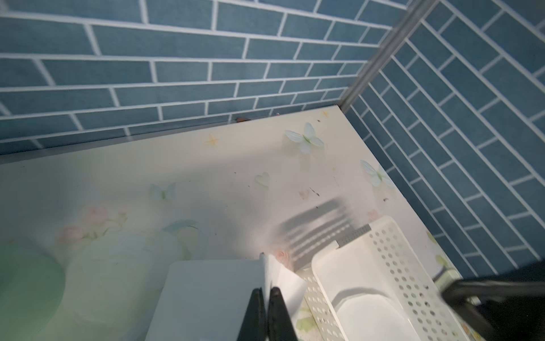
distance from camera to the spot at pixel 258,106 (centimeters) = 47
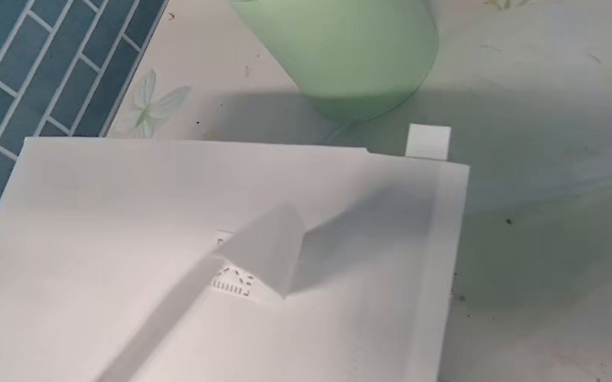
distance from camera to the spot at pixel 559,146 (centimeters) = 33
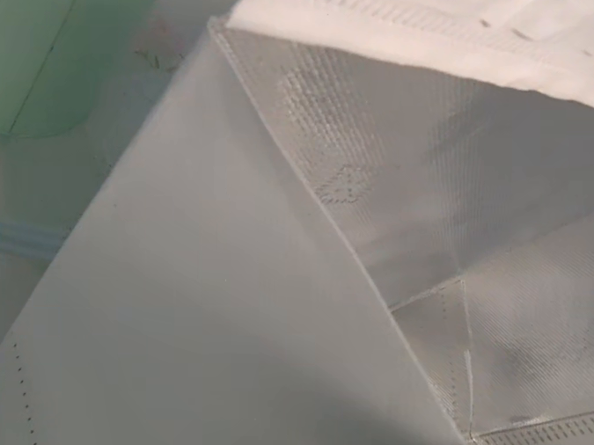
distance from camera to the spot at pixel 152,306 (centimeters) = 14
